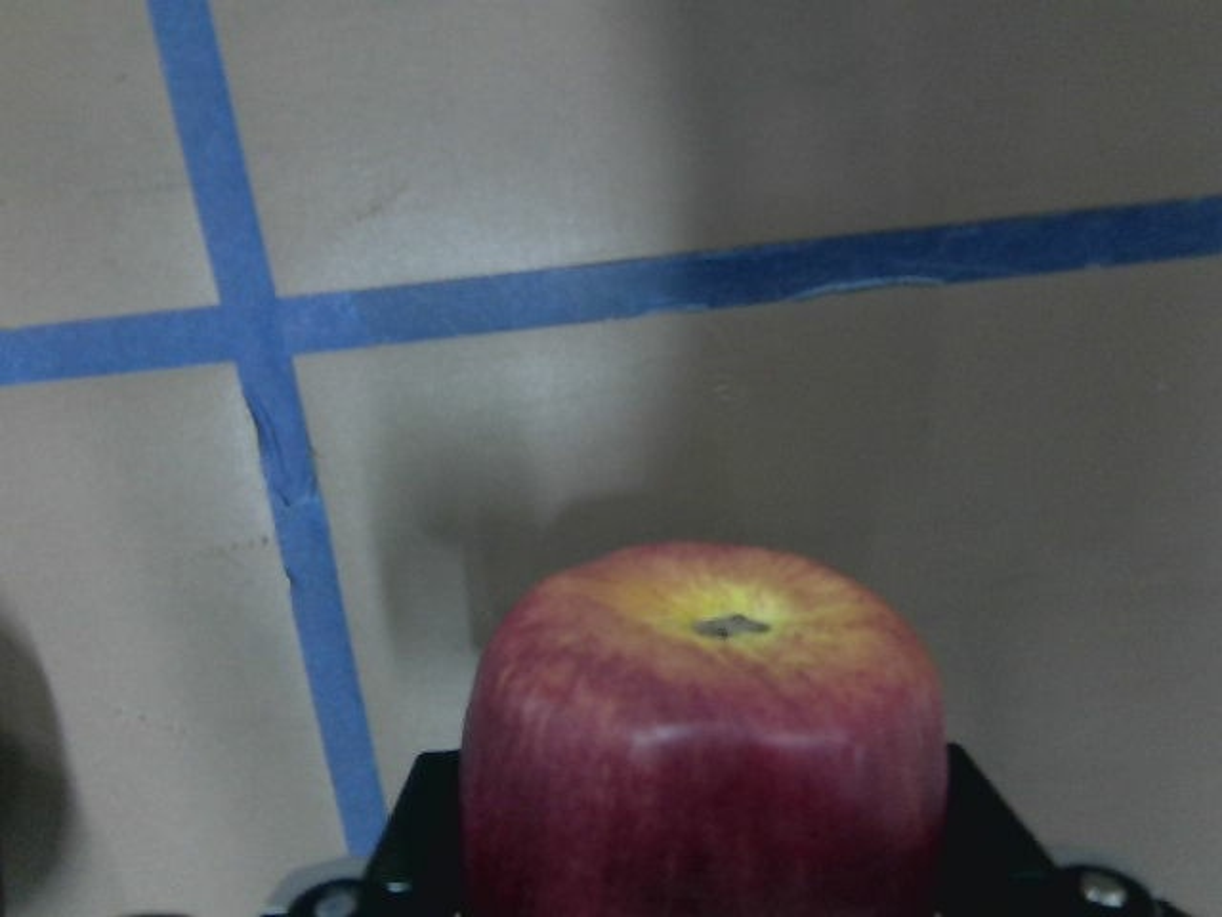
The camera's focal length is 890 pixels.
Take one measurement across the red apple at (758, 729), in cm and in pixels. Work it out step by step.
Actual size ≈ 7.1 cm
Opposite edges: (464, 729), (944, 729)
Size in the image = 944 - 464 = 480 px
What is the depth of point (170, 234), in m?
0.15
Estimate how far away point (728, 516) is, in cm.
16.5
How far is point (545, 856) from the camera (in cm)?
11.5
